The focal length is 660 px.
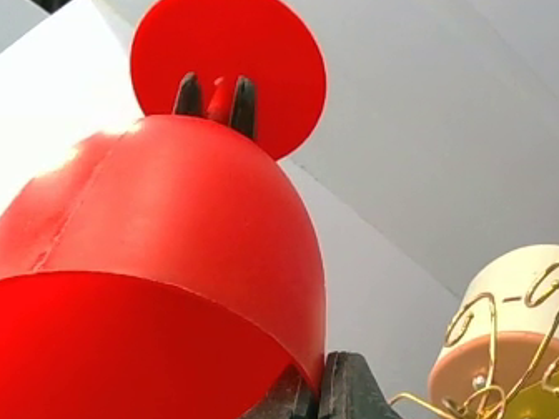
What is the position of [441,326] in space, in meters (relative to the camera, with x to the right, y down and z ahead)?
(0.273, 0.197, 1.070)

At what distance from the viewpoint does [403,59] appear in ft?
2.823

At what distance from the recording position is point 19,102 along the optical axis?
3.243 feet

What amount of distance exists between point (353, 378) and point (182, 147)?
0.206ft

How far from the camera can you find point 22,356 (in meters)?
0.120

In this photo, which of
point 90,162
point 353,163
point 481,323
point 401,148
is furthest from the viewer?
point 353,163

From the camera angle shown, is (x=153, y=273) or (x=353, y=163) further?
(x=353, y=163)

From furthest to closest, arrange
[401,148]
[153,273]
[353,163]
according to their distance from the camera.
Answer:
[353,163] → [401,148] → [153,273]

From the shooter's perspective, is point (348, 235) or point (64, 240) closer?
point (64, 240)

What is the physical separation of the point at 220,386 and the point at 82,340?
26 millimetres

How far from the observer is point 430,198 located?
998 mm

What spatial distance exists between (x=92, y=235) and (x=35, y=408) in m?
0.037

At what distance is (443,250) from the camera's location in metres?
1.057

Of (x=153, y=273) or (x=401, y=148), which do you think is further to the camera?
(x=401, y=148)

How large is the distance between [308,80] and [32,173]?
0.780m

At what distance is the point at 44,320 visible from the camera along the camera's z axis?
0.116m

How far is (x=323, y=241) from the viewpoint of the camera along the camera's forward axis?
106.1 centimetres

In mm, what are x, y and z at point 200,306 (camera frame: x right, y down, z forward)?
(-13, 17, 112)

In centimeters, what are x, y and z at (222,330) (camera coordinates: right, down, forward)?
(-1.0, 2.1, 11.5)

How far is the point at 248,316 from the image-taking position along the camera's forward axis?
11.2 centimetres

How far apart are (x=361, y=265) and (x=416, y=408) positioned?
0.248 meters

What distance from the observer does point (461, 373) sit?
27.24 inches
